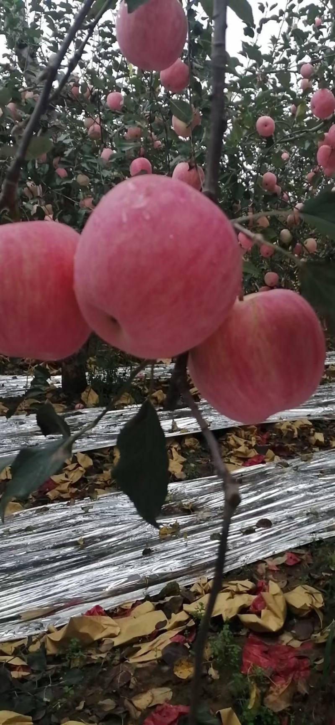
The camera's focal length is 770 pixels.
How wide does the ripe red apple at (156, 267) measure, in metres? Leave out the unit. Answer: 0.076
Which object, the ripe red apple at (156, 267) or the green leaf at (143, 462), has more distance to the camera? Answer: green leaf
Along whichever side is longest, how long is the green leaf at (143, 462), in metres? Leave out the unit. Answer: 0.063
